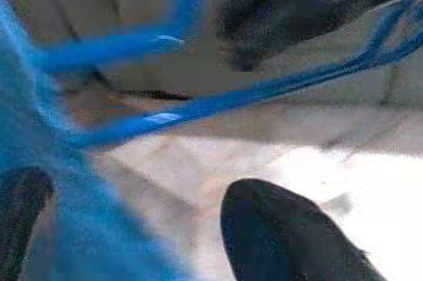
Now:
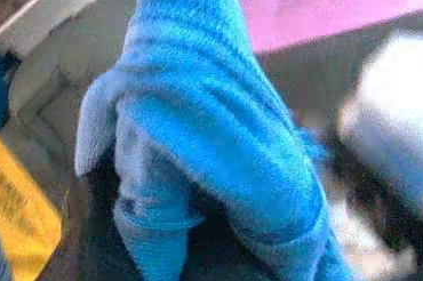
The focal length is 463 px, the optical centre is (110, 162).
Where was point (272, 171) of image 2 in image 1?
moved
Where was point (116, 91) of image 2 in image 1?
moved
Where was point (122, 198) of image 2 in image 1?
moved
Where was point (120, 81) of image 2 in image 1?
moved
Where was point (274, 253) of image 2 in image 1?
moved
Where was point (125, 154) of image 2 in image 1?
moved
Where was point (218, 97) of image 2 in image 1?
moved
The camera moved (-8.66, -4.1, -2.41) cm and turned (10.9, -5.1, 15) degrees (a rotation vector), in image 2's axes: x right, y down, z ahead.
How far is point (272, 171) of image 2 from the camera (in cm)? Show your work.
Match in image 1: it moved, so can't triangulate
Depth ≈ 6.1 cm
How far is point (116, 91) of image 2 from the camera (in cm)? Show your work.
Match in image 1: it moved, so can't triangulate
Depth ≈ 6.7 cm
